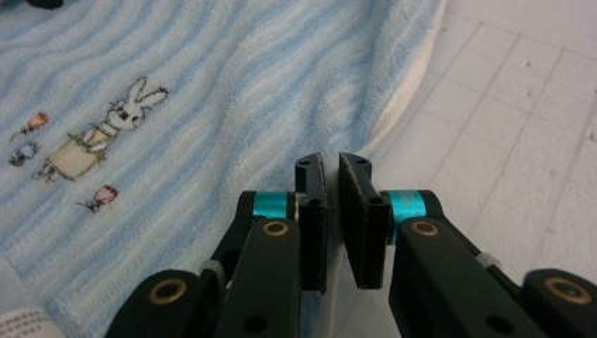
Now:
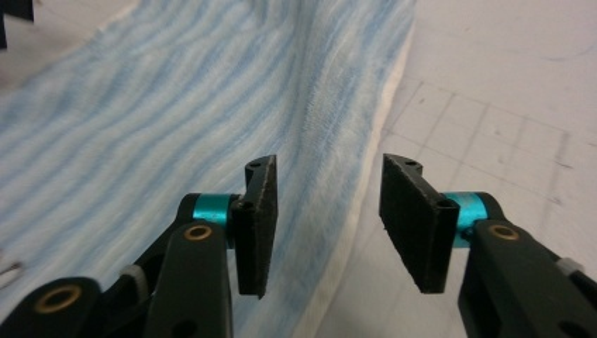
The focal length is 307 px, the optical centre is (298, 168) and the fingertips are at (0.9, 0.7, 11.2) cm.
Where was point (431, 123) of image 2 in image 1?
[453, 53]
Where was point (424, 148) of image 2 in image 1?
[443, 78]
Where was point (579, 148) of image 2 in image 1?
out of view
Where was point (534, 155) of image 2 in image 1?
[569, 89]
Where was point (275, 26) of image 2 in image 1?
out of view
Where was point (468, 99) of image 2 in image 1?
[496, 28]
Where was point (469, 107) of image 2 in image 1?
[497, 37]
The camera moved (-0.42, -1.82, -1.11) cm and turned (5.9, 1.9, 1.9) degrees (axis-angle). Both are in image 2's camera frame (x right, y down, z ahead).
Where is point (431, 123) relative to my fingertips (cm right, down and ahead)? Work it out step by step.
Same point in image 1: (453, 53)
Lens distortion: small
With the camera's turn undone = (453, 53) rotated by (-5.9, -1.9, -1.9) degrees = (432, 85)
Shift in y = 85 − 123 = -38 px
Pixels from centre = 85 − 168 = -83 px
Depth = (focal length × move down − pixels from centre × move ahead) / shift = (307 × (-1.82) − (-83) × (-1.11)) / (-38) = (-558.74 − 92.13) / (-38) = -650.87 / (-38) = 17.1 cm
Right of the camera = (x − centre x) × depth / focal length = (431 − 298) × 17.1 / 307 = 7.4 cm
Down from the camera = (y − centre y) × depth / focal length = (123 − 168) × 17.1 / 307 = -2.5 cm
Offset = (right, down, depth) − fingertips = (7.4, -2.5, 17.1) − (0.9, 0.7, 11.2) = (6.5, -3.2, 5.9) cm
If I closed now, would that point be between the fingertips? no
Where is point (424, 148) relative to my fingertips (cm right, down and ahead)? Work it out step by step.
Same point in image 1: (443, 78)
Lens distortion: small
With the camera's turn undone = (443, 78) rotated by (-5.9, -1.9, -1.9) degrees = (425, 108)
Shift in y = 108 − 148 = -40 px
Pixels from centre = 108 − 168 = -60 px
Depth = (focal length × move down − pixels from centre × move ahead) / shift = (307 × (-1.82) − (-60) × (-1.11)) / (-40) = (-558.74 − 66.6) / (-40) = -625.34 / (-40) = 15.6 cm
Right of the camera = (x − centre x) × depth / focal length = (424 − 298) × 15.6 / 307 = 6.4 cm
Down from the camera = (y − centre y) × depth / focal length = (148 − 168) × 15.6 / 307 = -1.0 cm
Offset = (right, down, depth) − fingertips = (6.4, -1.0, 15.6) − (0.9, 0.7, 11.2) = (5.5, -1.7, 4.4) cm
If I closed now, would that point be between the fingertips? no
